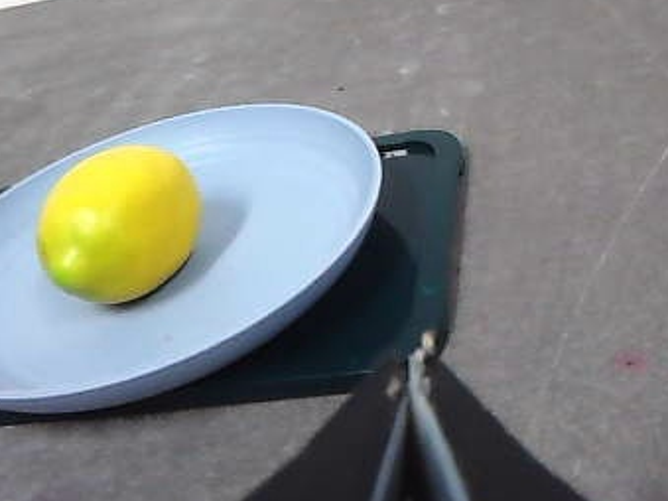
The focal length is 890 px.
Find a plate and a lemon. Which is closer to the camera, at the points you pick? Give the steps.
Plate: pixel (286, 176), depth ≈ 40.6 cm
Lemon: pixel (121, 217), depth ≈ 33.1 cm
Comparison: 33.1 < 40.6
Answer: lemon
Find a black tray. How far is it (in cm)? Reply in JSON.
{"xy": [391, 294], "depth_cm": 33.1}
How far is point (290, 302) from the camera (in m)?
0.30
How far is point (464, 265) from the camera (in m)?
0.34
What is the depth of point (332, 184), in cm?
38.5
